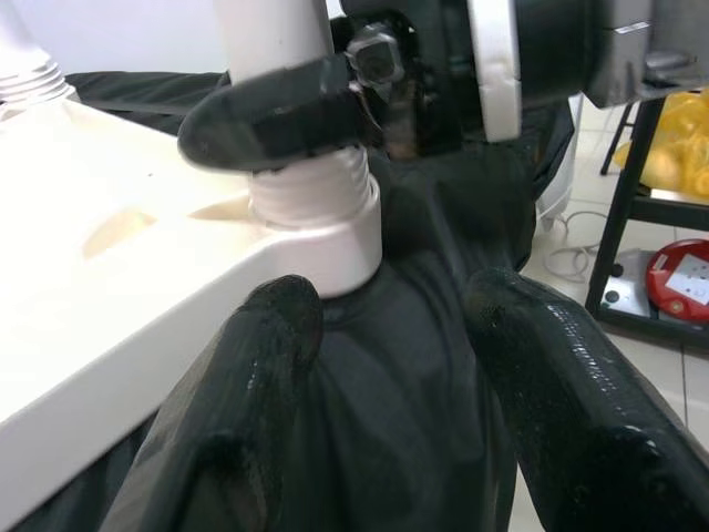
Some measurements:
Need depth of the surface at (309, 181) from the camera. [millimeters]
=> 142 mm
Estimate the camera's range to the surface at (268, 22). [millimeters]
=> 119 mm
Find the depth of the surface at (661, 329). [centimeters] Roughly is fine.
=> 81 cm
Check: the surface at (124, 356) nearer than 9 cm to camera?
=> no
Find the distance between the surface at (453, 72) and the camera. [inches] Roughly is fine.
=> 4 in
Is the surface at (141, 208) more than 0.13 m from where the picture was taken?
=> yes
